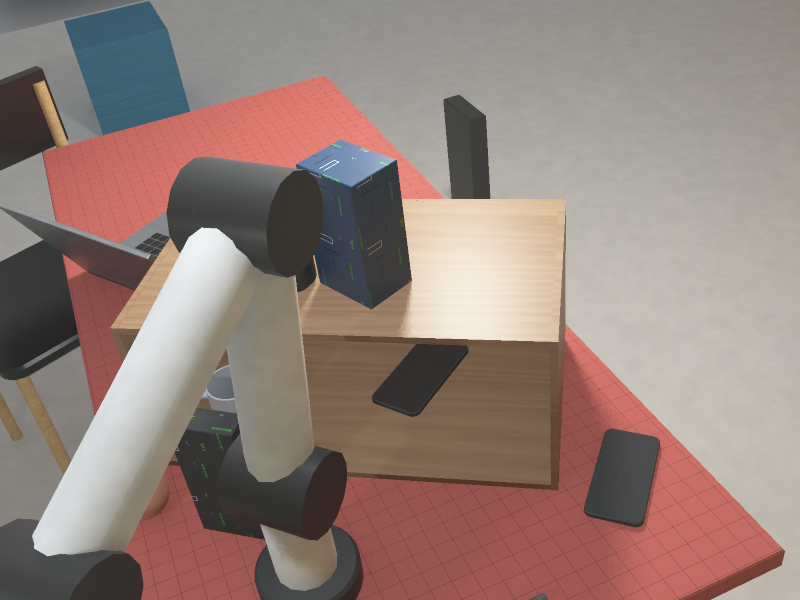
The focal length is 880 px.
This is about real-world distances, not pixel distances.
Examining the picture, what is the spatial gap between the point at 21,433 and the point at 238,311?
1763 millimetres

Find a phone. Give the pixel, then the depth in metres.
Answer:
[419, 377], 1.233 metres

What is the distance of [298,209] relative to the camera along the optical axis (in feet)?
2.42

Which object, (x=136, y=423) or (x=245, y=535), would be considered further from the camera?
(x=245, y=535)

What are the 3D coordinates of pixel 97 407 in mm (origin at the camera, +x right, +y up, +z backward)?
(-441, -157, -1284)

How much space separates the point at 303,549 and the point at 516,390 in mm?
410

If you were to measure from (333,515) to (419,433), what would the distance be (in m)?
0.27

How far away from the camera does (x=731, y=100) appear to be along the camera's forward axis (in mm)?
3277

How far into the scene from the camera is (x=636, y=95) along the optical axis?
339.5 centimetres

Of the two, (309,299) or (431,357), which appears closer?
(309,299)

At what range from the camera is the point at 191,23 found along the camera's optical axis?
15.155ft

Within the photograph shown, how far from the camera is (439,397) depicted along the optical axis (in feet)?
3.97

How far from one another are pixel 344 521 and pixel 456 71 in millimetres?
2981

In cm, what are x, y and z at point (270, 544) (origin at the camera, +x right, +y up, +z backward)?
(-13.6, -25.7, -92.4)

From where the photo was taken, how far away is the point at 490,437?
1.14 metres

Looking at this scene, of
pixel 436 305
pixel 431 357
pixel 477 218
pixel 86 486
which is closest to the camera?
pixel 86 486

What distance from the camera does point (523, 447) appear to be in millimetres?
1121

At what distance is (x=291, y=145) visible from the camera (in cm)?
187.9
